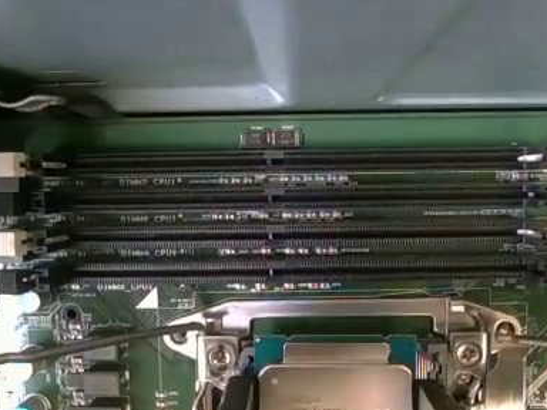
Tell me the depth offset from pixel x=53, y=17 to the socket at pixel x=325, y=311. Report lengths in centimeters. Answer in a sentence. -> The socket at pixel x=325, y=311 sits 7.7 centimeters further back.
Tell me the depth offset from pixel x=264, y=7 to pixel x=395, y=138. Report lengths in centimeters. Answer in a sentence. -> Pixel x=395, y=138 sits 8.4 centimeters further back.
Based on this photo, what's the distance between the socket at pixel x=325, y=311 and pixel x=53, y=17? Report lengths in centimeters. Tell me briefly. -> Around 10.7 centimeters, point to point.
please estimate depth for pixel x=158, y=67
Report lengths in centimeters. Answer in a sentence. -> I'd say 12.1 centimeters.
Give me the direct distance from pixel x=395, y=138 to pixel x=416, y=358. Report lengths in centimeters. Answer in a sentence. -> They're about 6.2 centimeters apart.
What is the depth value of pixel x=443, y=370? Report lengths in centimeters. Answer in a sentence. -> The depth is 15.6 centimeters.
what is distance between pixel x=158, y=67 and pixel x=443, y=370
Report lengths in centimeters. Answer in a sentence. -> It comes to 11.1 centimeters.
